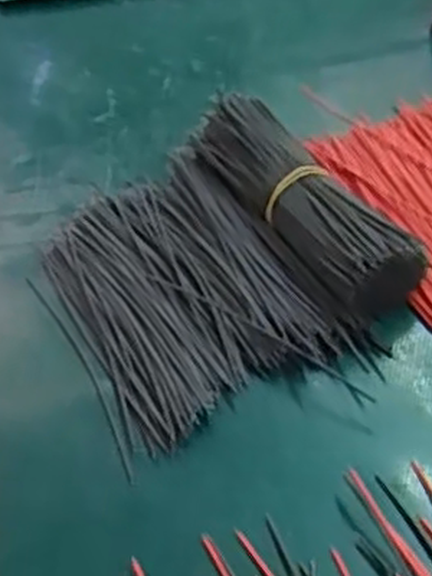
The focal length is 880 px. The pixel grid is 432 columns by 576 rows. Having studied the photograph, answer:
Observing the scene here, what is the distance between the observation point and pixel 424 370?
13.41 inches

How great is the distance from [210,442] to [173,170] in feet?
0.458

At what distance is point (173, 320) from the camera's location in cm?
35.1

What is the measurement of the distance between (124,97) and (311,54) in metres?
0.110

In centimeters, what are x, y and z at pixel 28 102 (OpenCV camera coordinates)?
(-9.7, -9.4, 47.0)

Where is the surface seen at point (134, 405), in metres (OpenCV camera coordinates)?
(-0.031, 0.044, 0.328)

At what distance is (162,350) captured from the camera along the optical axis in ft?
1.118

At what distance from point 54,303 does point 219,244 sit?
0.074 m

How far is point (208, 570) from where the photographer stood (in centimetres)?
28.5

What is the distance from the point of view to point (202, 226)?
0.384 meters

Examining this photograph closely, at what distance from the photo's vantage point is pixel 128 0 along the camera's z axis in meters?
0.531

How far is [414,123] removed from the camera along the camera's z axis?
421 millimetres

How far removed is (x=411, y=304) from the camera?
0.356 metres

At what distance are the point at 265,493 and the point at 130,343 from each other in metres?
0.084

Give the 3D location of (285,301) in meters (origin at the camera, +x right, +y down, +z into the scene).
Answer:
(0.027, 0.006, 0.348)

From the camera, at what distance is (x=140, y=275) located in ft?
1.200
